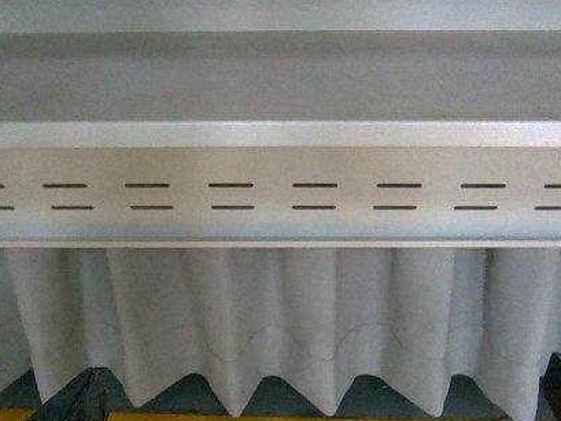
Q1. Tell me the distance from the viewpoint to the spot at 69,311. (in cm) Return JSON.
A1. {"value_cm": 71.4}

Q2. How far is the spot at 335,303 from me, looking through this camera (cm)? Return JSON.
A2. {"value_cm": 69.6}

Q3. What depth would a depth sensor at the camera report for the spot at 221,288 (cm)? Return JSON.
A3. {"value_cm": 70.2}

